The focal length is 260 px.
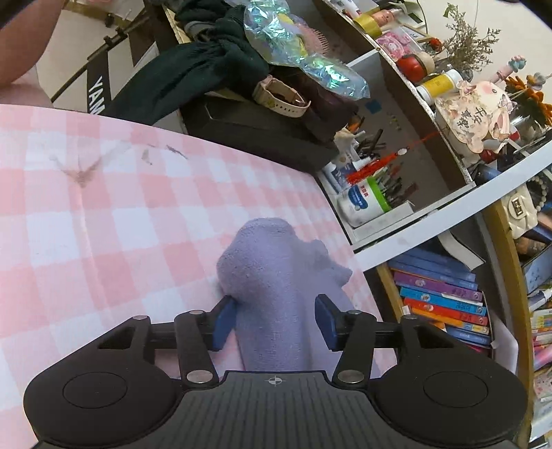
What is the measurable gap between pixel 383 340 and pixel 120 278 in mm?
127

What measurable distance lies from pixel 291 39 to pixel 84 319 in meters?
0.36

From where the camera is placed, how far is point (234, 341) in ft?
0.52

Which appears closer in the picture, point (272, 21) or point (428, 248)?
point (272, 21)

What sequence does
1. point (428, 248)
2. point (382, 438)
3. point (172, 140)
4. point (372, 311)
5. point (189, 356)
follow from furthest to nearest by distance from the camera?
1. point (428, 248)
2. point (372, 311)
3. point (172, 140)
4. point (189, 356)
5. point (382, 438)

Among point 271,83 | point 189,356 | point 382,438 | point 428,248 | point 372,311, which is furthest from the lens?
point 428,248

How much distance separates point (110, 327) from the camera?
0.323 feet

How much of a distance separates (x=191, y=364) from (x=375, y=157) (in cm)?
69.6

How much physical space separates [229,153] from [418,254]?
482 mm

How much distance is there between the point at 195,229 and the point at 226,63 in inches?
8.22

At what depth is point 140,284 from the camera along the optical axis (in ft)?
0.41

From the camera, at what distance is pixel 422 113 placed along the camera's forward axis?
0.51 m

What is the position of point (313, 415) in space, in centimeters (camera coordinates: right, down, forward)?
(0.8, 3.9, 4.7)

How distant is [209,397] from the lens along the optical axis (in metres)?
0.05

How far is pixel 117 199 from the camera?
13.2cm

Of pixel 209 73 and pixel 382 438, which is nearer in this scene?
pixel 382 438

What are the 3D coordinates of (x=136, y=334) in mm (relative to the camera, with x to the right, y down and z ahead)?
(-49, 33, 77)

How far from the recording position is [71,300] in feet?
0.29

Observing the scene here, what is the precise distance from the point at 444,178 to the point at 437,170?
3.7 centimetres

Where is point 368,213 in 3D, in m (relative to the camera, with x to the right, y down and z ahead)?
(0.209, -0.058, 0.554)

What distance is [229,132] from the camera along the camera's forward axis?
0.29 m

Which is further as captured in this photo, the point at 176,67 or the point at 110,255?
the point at 176,67

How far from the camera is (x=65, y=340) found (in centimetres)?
7.6
